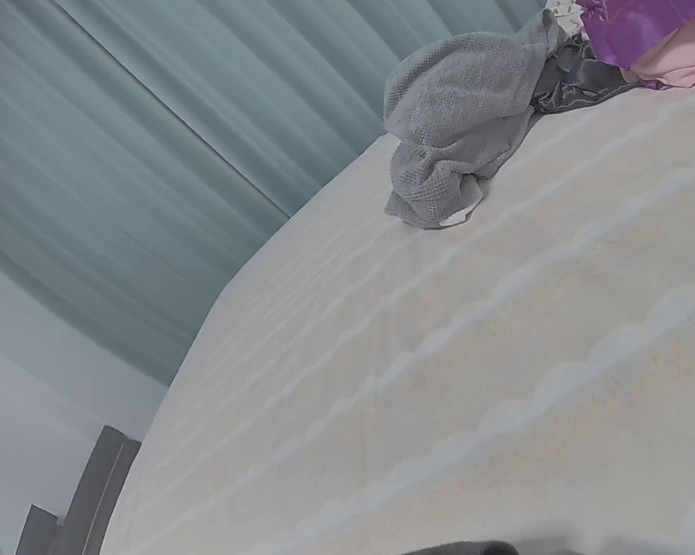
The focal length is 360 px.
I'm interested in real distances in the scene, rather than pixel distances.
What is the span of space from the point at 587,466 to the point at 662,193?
0.155 meters

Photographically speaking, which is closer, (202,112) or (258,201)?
(202,112)

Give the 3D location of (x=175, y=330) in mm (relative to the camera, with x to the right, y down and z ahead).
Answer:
(-1052, 272, 2197)

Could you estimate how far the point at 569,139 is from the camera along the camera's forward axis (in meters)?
0.266

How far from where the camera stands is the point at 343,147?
1.537m

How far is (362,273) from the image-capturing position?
1.254ft

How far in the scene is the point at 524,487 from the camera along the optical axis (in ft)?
0.342

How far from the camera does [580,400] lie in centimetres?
11.1

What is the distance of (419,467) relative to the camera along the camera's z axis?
15.1 cm

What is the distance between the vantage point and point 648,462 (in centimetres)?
7.5

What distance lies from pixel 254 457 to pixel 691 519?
1.043 ft

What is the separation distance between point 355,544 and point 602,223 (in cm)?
21.6

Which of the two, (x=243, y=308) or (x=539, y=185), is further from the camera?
(x=243, y=308)

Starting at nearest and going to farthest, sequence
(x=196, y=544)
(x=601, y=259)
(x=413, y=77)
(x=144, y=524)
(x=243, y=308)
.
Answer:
1. (x=601, y=259)
2. (x=196, y=544)
3. (x=413, y=77)
4. (x=144, y=524)
5. (x=243, y=308)

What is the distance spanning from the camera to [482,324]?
0.611ft

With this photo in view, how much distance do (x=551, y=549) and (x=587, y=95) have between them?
1.255 ft

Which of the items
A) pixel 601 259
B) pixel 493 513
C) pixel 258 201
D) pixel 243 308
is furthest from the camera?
pixel 258 201

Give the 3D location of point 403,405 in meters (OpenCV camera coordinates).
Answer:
(0.029, 0.070, 0.191)

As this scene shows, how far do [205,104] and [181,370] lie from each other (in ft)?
3.500

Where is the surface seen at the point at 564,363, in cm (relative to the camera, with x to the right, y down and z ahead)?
(8.9, 3.3, 12.8)

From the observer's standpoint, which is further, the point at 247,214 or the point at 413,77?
the point at 247,214

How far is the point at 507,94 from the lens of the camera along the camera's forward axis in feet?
1.098

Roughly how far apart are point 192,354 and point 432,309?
102.7cm
